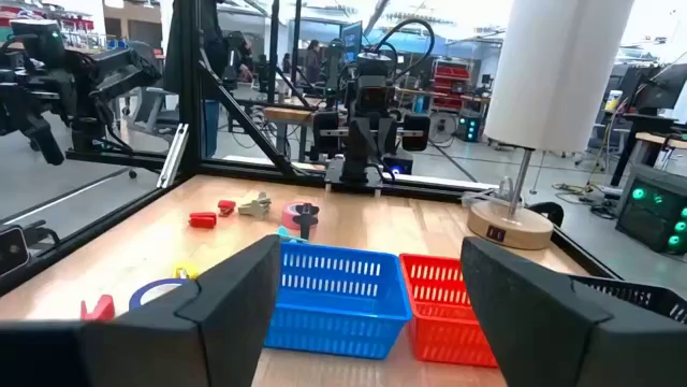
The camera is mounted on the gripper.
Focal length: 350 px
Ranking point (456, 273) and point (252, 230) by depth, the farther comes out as point (252, 230).
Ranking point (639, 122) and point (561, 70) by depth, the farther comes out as point (639, 122).
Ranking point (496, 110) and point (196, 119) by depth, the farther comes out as point (196, 119).
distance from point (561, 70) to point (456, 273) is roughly 335 millimeters
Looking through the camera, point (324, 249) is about 389 millimeters away.
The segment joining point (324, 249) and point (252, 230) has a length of 189 millimeters.
